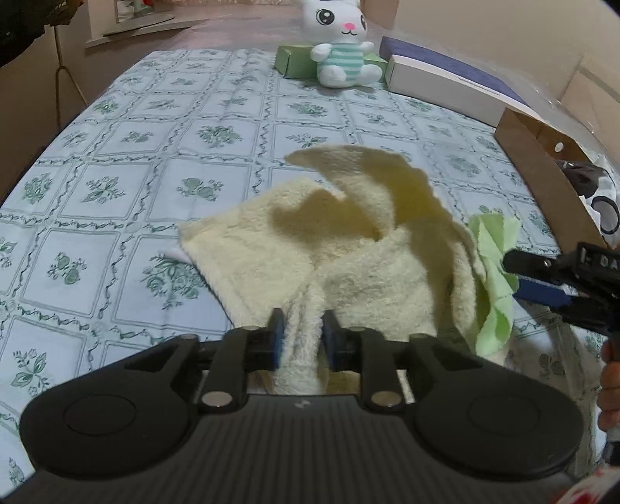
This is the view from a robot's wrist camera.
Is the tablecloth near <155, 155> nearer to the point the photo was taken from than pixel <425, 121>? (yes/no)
Yes.
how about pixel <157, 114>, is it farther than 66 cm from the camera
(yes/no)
No.
